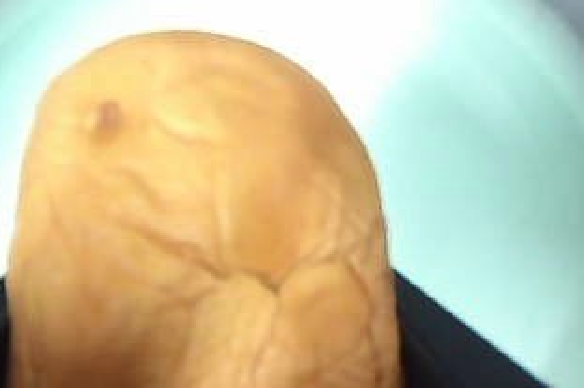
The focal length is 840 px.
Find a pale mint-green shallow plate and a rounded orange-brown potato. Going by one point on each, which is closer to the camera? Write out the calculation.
Pale mint-green shallow plate: at (499, 135), depth ~ 23.9 cm
Rounded orange-brown potato: at (204, 387), depth ~ 8.7 cm
Compare the depths: 8.7 < 23.9
Closer: rounded orange-brown potato
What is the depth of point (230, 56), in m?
0.108
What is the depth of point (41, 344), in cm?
9.4
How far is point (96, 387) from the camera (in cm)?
8.9
